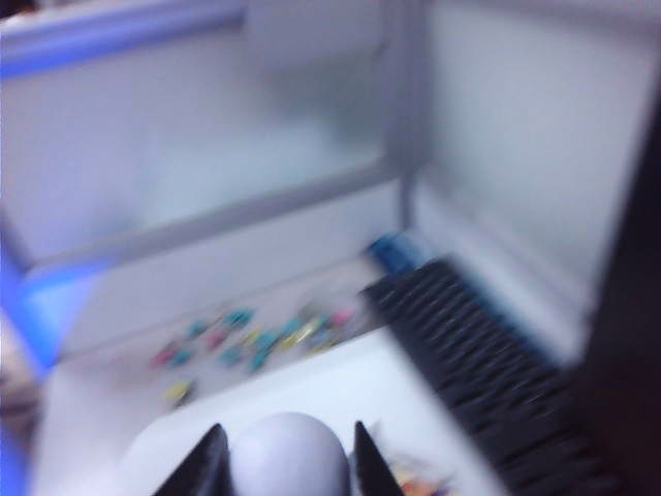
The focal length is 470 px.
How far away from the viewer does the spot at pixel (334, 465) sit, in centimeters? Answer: Estimated at 9.1 cm.
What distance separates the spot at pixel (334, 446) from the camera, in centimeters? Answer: That's 9.5 cm.
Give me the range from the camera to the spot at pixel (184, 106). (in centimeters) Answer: Approximately 60.2 cm.
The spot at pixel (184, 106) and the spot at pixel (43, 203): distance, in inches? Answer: I'd say 8.5 in.
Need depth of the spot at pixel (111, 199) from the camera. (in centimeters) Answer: 63.0 cm.
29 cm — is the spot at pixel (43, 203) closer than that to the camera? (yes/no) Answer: no
